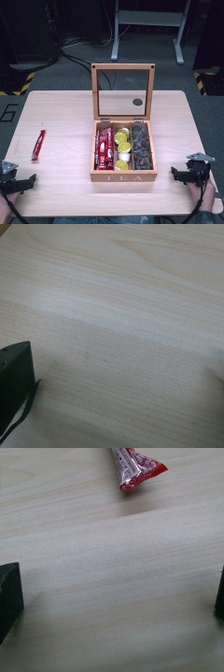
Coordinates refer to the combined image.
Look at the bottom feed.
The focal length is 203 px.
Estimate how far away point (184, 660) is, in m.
0.09
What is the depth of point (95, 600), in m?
0.10
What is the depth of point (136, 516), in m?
0.12
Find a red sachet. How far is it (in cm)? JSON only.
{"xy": [136, 466], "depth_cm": 11.5}
